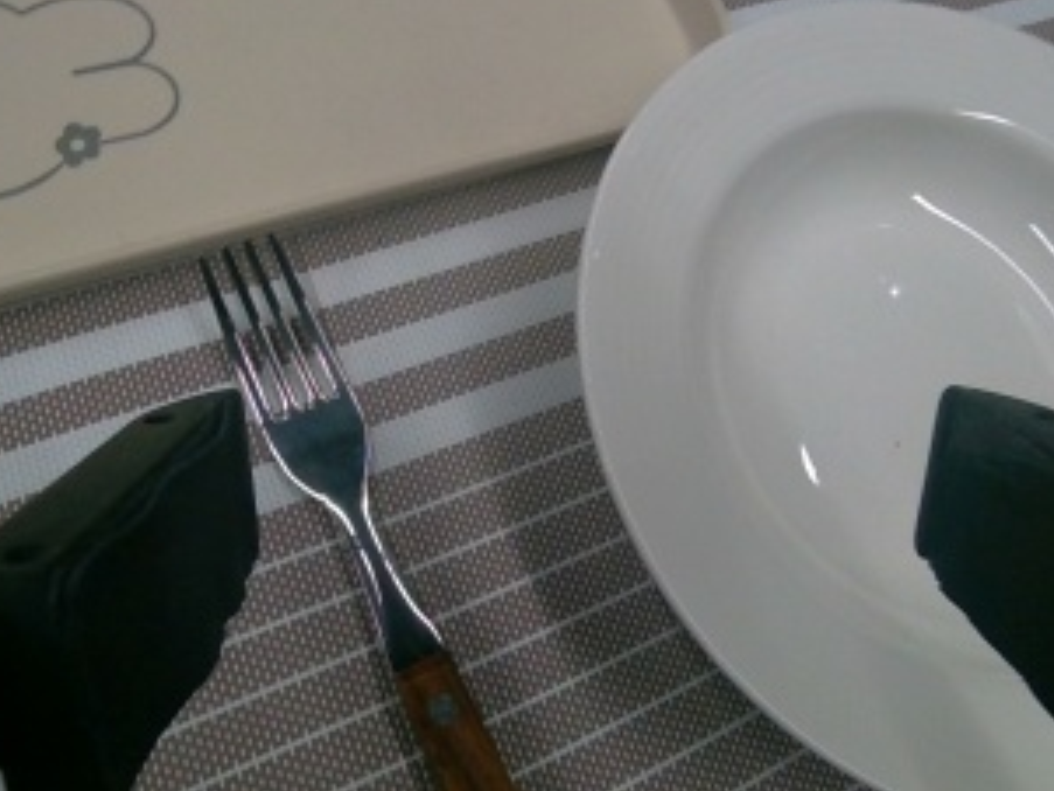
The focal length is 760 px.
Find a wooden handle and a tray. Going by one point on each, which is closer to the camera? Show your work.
Wooden handle: pixel (456, 757), depth ~ 16.5 cm
Tray: pixel (75, 117), depth ~ 19.7 cm
Comparison: 16.5 < 19.7
Closer: wooden handle
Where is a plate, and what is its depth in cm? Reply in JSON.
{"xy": [905, 211], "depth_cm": 22.6}
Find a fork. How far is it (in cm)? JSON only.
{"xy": [281, 355], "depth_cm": 18.9}
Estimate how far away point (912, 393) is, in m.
0.211
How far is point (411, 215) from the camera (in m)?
0.209
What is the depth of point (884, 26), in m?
0.213
